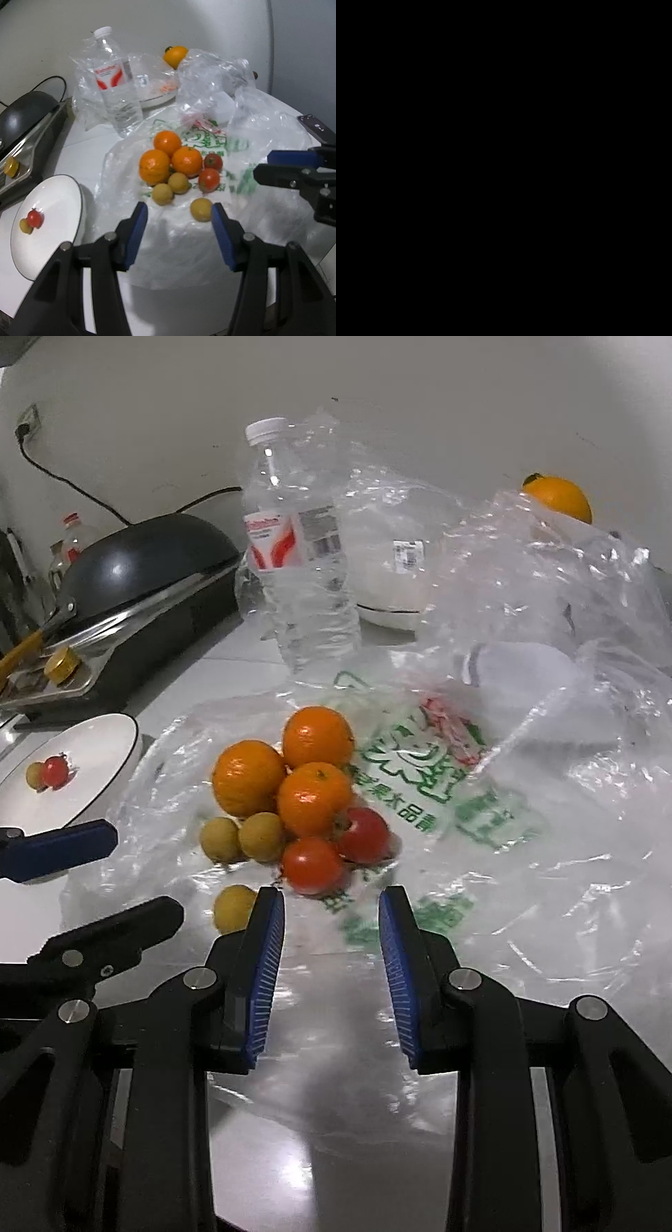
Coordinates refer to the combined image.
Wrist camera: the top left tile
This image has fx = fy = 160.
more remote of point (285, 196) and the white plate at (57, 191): The white plate at (57, 191)
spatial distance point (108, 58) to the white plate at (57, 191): 0.23 metres
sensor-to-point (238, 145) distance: 0.24 metres
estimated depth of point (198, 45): 0.50 metres
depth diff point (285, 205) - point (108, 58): -0.06 metres
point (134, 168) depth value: 0.23 metres
